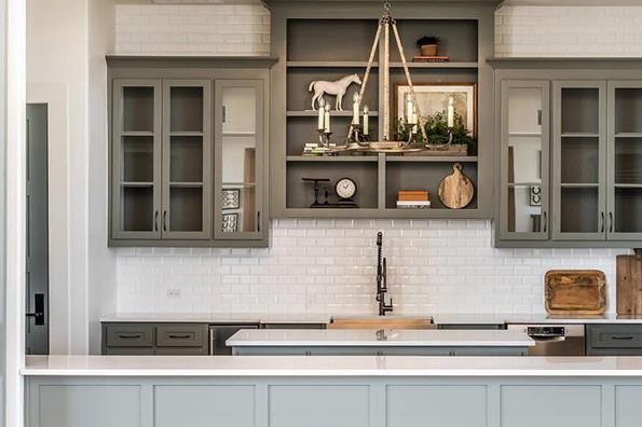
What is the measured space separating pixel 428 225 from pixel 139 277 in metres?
2.01

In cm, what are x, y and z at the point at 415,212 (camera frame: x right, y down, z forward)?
(63, 0, 734)

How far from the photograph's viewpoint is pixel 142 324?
7.15 m

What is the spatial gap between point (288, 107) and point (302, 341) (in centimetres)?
240

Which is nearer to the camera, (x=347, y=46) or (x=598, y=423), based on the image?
(x=598, y=423)

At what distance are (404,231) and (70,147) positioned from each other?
2275mm

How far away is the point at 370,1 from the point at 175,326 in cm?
247

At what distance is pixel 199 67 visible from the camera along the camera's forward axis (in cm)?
728

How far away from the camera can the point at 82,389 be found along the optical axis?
4.74 meters

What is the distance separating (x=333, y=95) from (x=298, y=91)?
265mm

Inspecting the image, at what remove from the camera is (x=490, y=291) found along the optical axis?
755cm

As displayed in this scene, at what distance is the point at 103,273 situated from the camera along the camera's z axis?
733 centimetres

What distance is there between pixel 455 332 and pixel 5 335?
246 centimetres

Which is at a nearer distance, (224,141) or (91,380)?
(91,380)

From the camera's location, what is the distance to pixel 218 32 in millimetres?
7608

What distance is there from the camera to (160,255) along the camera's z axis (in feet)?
25.0

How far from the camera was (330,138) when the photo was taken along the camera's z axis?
7.51 metres

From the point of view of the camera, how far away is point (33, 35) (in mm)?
6942

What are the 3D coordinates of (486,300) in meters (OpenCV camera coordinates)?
(1.13, 0.59, 7.55)

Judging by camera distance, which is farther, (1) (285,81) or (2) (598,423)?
(1) (285,81)

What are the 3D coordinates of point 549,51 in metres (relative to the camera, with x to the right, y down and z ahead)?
(1.56, -1.10, 7.47)
